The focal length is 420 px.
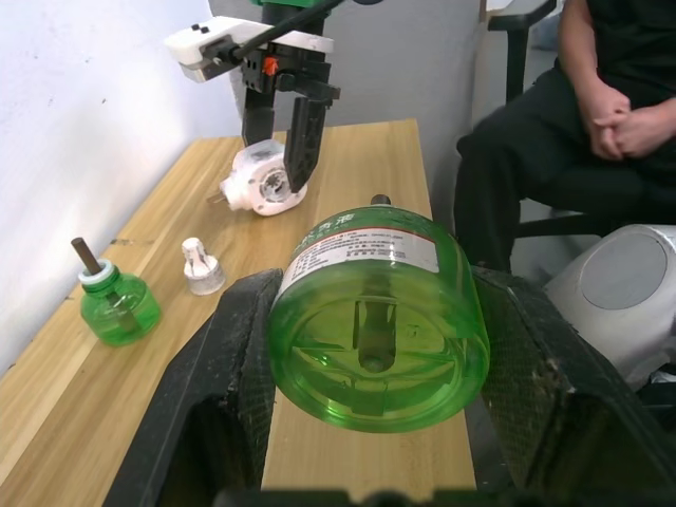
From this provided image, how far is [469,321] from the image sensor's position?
0.243ft

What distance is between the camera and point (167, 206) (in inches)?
16.78

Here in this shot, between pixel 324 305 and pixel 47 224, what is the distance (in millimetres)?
343

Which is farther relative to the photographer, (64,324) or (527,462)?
(64,324)

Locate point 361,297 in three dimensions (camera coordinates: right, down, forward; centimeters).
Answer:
(0.4, 0.8, 7.6)

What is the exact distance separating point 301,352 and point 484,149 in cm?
87.4

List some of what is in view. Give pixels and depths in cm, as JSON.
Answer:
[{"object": "translucent green round bottle", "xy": [375, 318], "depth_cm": 7.7}]

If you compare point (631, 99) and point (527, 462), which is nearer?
point (527, 462)

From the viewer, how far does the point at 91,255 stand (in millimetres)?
260

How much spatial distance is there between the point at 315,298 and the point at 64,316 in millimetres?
321

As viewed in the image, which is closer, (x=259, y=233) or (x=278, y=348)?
(x=278, y=348)

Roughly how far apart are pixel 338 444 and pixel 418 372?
149mm

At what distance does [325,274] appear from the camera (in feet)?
0.251

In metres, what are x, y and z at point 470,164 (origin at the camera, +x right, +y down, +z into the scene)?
(0.280, -0.185, 0.869)

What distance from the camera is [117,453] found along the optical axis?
0.737ft

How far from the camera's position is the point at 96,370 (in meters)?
0.273

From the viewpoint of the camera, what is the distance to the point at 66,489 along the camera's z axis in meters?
0.213

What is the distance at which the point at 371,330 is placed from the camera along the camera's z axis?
0.258 ft
